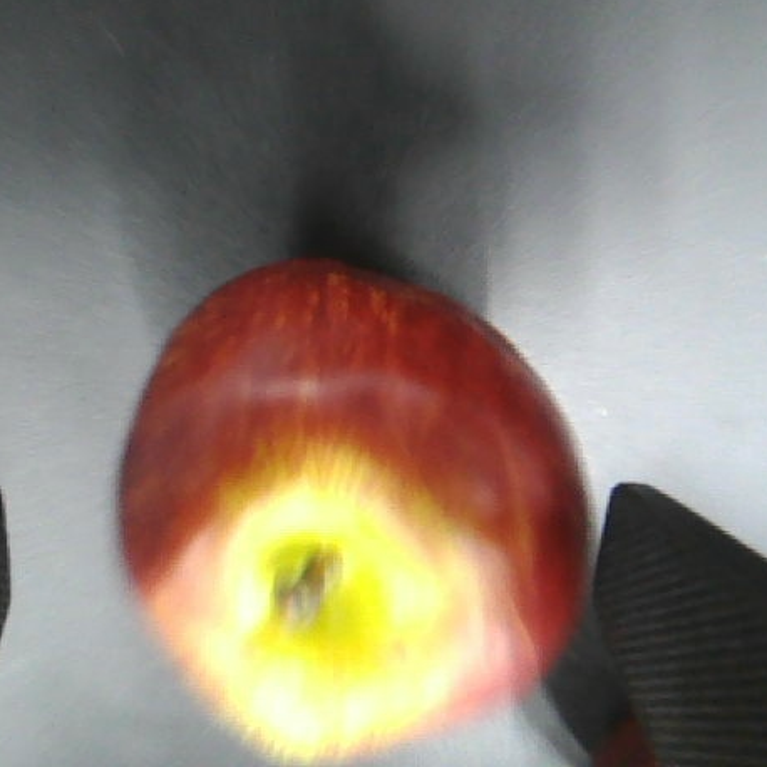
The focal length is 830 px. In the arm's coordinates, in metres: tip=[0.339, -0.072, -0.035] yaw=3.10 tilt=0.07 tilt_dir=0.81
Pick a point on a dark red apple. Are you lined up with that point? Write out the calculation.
Dark red apple: at (349, 464)
Where the gripper would land: (305, 553)
Error right in the image: about 0.005 m
Error up in the image: about 0.022 m
Image right, in the arm's axes = (cos(yaw), sin(yaw)) = (cos(3.10), sin(3.10)) = (-0.999, 0.042)
Image up, in the arm's axes = (-sin(yaw), cos(yaw)) = (-0.042, -0.999)
Move = error right * image right + error up * image up = 0.005 * (-0.999, 0.042) + 0.022 * (-0.042, -0.999) = (-0.006, -0.022) m
Goal = tip + move = (0.339, -0.072) + (-0.006, -0.022) = (0.333, -0.094) m
Distance to move = sqrt((-0.006)^2 + (-0.022)^2) = 0.023 m
Lined up (within 0.02 m)? 0.023 >= 0.02, so no
